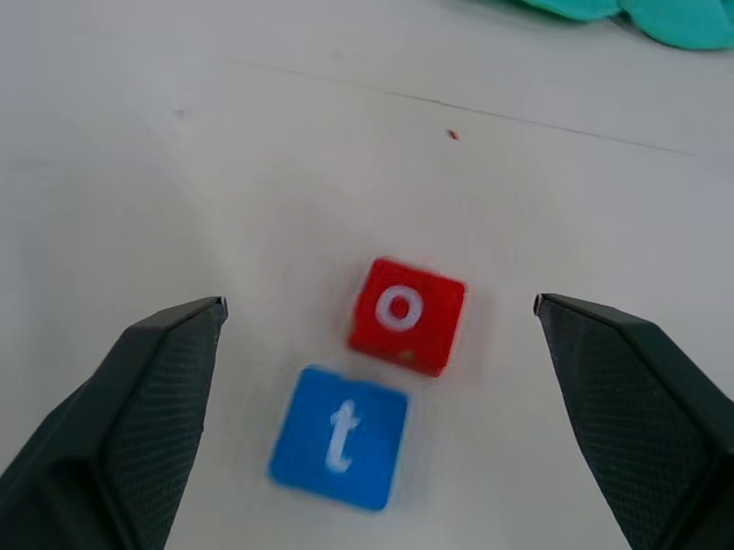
Q: Hey, how wide's the blue block near (337, 446)? (in cm)
A: 3.3
Q: How far from the camera would you say the blue block near (337, 446) is? (in cm)
A: 12.5
